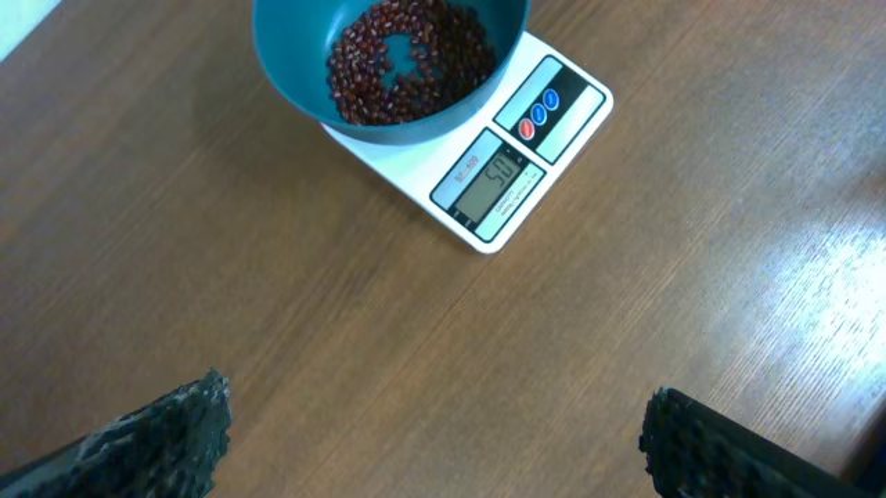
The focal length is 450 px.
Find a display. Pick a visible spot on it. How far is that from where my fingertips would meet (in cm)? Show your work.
Where the fingertips would meet: at (439, 409), depth ~ 9.5 cm
Display: at (503, 170), depth ~ 32.2 cm
Forward = object depth - fingertip depth = 32.2 - 9.5 = 22.7 cm
Right of the fingertips ~ 4.3 cm
Down from the fingertips ~ -9.0 cm
Straight-line distance = sqrt(forward**2 + right**2 + down**2) = sqrt(22.7**2 + 4.3**2 + (-9.0)**2) = 24.8 cm
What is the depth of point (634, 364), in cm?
30.2
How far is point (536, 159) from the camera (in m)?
0.32
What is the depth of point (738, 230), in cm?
31.1
